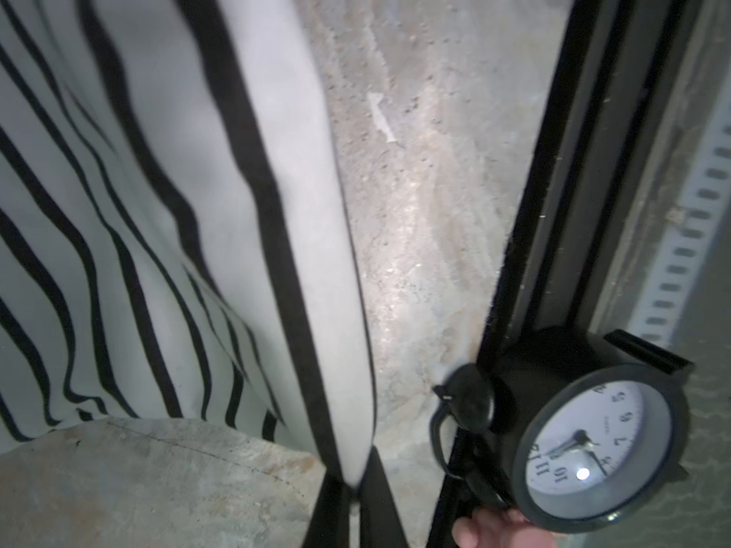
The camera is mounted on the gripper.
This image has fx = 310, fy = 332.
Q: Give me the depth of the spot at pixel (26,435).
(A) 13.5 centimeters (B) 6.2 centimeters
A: (A) 13.5 centimeters
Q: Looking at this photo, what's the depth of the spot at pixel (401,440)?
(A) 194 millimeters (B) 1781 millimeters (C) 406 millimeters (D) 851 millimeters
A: (A) 194 millimeters
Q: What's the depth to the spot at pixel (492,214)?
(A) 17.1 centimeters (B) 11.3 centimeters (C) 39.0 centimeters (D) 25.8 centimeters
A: (A) 17.1 centimeters
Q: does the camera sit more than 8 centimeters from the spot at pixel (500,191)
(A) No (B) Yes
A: (B) Yes
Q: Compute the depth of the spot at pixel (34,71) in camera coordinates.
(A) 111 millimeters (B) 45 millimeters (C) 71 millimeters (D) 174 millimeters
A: (A) 111 millimeters
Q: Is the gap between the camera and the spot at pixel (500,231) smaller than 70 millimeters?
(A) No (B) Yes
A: (A) No
